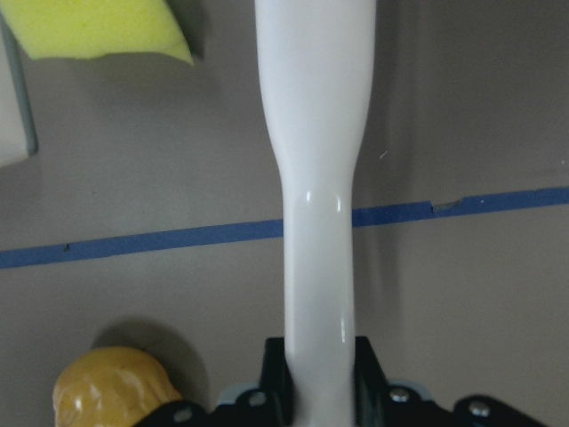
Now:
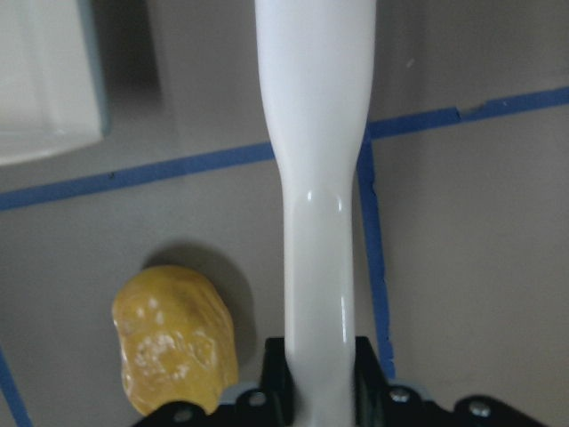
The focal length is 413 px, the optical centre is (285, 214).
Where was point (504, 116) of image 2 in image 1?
[481, 214]
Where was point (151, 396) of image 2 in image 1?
out of view
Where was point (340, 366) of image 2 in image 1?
moved
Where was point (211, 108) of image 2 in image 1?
[175, 187]
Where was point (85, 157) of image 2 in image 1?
[40, 227]
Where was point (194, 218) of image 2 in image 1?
[150, 296]
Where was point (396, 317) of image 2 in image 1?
hidden
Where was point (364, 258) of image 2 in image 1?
hidden
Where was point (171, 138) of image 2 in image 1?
[131, 214]
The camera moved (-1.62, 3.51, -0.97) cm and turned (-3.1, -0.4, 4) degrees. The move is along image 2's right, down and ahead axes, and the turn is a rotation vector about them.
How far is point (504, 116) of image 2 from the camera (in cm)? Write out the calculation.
In image 1: (481, 214)
Lens distortion: small
Corrected for the turn = (481, 214) rotated by (3.1, 0.4, -4) degrees = (484, 178)
Disparity in y = 178 − 116 = 62 px
Pixels from centre = 178 − 214 = -36 px
Depth = (focal length × move down − pixels from centre × move ahead) ÷ disparity = (413 × 3.51 − (-36) × (-0.97)) ÷ 62 = (1449.63 − 34.92) ÷ 62 = 1414.71 ÷ 62 = 22.8 cm
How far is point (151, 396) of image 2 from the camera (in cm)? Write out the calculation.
In image 1: out of view, so can't triangulate
Depth by eye ≈ 21.1 cm
